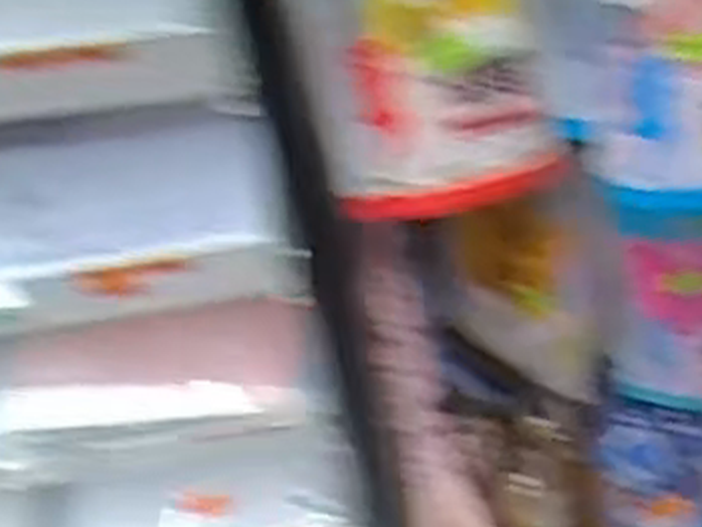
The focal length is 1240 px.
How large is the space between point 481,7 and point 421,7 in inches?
1.33

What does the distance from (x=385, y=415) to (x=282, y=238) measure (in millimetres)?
270

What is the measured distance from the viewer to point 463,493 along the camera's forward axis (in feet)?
3.28

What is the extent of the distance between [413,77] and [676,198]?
0.583ft

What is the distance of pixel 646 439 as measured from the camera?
1.01 meters

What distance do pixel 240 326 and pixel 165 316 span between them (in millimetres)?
46

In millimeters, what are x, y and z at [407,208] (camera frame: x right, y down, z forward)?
(33, -33, 736)

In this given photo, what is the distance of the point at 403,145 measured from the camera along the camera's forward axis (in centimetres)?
71.7

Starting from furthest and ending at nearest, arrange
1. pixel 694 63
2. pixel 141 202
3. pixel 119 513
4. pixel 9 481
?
1. pixel 119 513
2. pixel 9 481
3. pixel 141 202
4. pixel 694 63

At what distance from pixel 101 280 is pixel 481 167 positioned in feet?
0.74

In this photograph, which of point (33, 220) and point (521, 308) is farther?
point (521, 308)

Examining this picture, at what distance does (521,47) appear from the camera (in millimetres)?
704

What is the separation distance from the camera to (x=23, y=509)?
37.23 inches

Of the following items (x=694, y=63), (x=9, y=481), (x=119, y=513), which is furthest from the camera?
(x=119, y=513)

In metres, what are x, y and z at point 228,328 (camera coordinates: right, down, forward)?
(-0.076, 0.041, 0.818)

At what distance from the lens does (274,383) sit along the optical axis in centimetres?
85.2

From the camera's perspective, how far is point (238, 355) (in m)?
0.83

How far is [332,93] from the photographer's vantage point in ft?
2.28

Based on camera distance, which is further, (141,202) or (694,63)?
(141,202)

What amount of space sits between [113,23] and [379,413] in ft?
1.35

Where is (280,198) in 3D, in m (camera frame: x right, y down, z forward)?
(-0.038, -0.037, 0.716)

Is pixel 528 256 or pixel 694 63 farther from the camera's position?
pixel 528 256

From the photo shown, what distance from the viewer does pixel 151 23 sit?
25.42 inches
